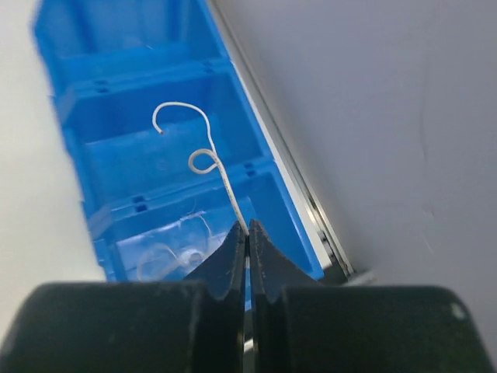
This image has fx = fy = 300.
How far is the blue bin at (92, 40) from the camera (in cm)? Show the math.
Real size ≈ 23.9 cm
Edge pixels: (39, 50), (209, 14)
Size in the image = √((209 − 39)² + (50 − 14)²) = 174 px
Distance from the camera = focal length × real size / size in the image = 300 × 23.9 / 174 = 41.2 cm
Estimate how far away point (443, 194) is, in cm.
33.2
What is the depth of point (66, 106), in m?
0.363
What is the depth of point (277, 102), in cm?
56.0
